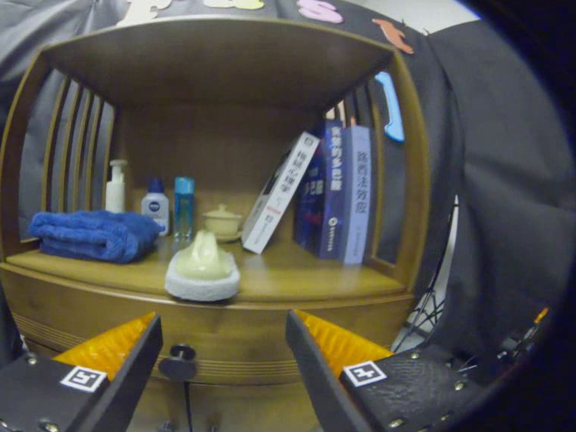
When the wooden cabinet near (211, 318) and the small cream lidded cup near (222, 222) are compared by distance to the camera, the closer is the wooden cabinet.
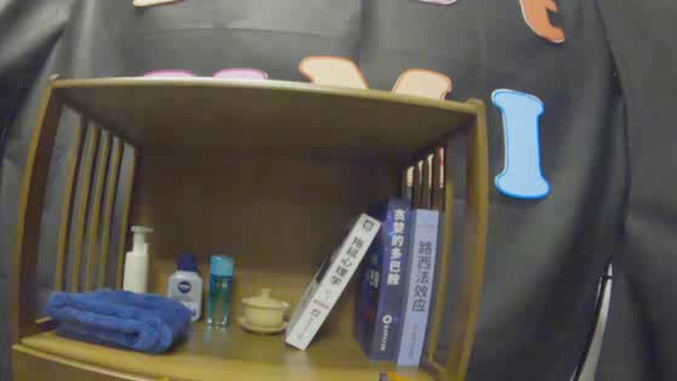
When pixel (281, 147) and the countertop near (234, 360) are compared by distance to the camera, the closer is the countertop near (234, 360).
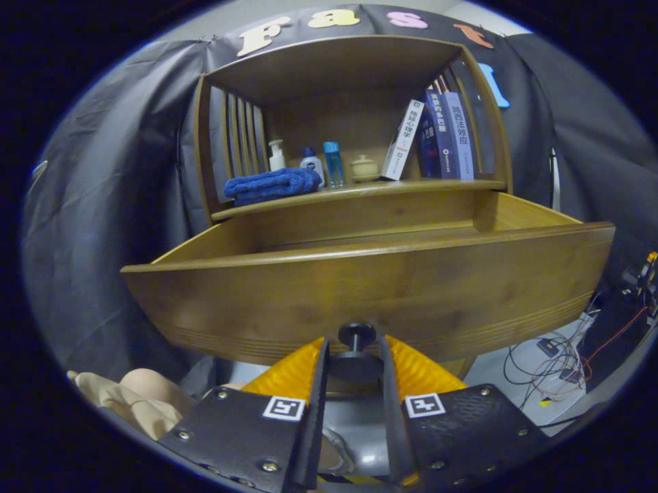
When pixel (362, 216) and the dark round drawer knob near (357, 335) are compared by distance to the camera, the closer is the dark round drawer knob near (357, 335).
